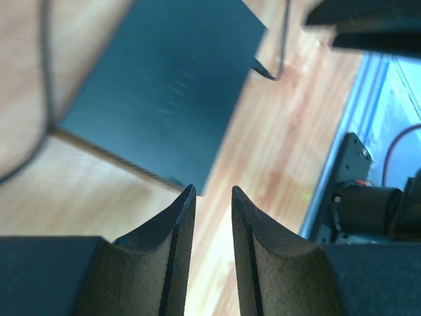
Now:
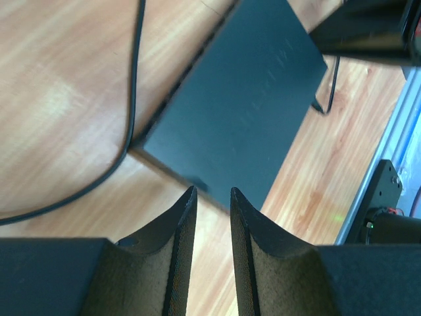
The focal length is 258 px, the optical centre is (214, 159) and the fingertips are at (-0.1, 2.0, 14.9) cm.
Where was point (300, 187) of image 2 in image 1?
[256, 166]
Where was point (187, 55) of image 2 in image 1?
[106, 37]
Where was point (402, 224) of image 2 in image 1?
[374, 196]
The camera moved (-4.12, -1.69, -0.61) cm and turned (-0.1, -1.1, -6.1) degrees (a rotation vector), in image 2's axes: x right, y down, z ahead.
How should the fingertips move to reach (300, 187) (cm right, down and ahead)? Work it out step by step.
Same point in image 1: (256, 166)
Lens distortion: small
Without the rotation = (256, 166) rotated by (0.1, 1.1, 6.1) degrees = (260, 170)
Shift in x = 260 - 300 = -40 px
Pixels from centre = 260 - 214 = 46 px
Depth = (focal length * move right - pixels from centre * move ahead) / shift = (258 * (-4.12) - 46 * (-0.61)) / (-40) = (-1062.96 - (-28.06)) / (-40) = -1034.9 / (-40) = 25.9 cm
Right of the camera = (x - centre x) * depth / focal length = (300 - 214) * 25.9 / 258 = 8.6 cm
Down from the camera = (y - centre y) * depth / focal length = (187 - 159) * 25.9 / 258 = 2.8 cm
Offset = (right, down, depth) - fingertips = (8.6, 2.8, 25.9) - (-0.1, 2.0, 14.9) = (8.7, 0.8, 11.0) cm
If I closed now, would that point be between the fingertips? no
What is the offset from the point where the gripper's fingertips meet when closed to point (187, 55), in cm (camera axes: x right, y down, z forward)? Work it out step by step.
Same point in image 1: (106, 37)
Lens distortion: small
Without the rotation = (106, 37) rotated by (0.1, 1.1, 6.1) degrees = (125, 27)
Shift in x = 125 - 187 = -62 px
Pixels from centre = 125 - 214 = -89 px
Depth = (focal length * move right - pixels from centre * move ahead) / shift = (258 * (-4.12) - (-89) * (-0.61)) / (-62) = (-1062.96 - 54.29) / (-62) = -1117.25 / (-62) = 18.0 cm
Right of the camera = (x - centre x) * depth / focal length = (187 - 214) * 18.0 / 258 = -1.9 cm
Down from the camera = (y - centre y) * depth / focal length = (55 - 159) * 18.0 / 258 = -7.3 cm
Offset = (right, down, depth) - fingertips = (-1.9, -7.3, 18.0) - (-0.1, 2.0, 14.9) = (-1.8, -9.3, 3.1) cm
If I closed now, would that point be between the fingertips? no
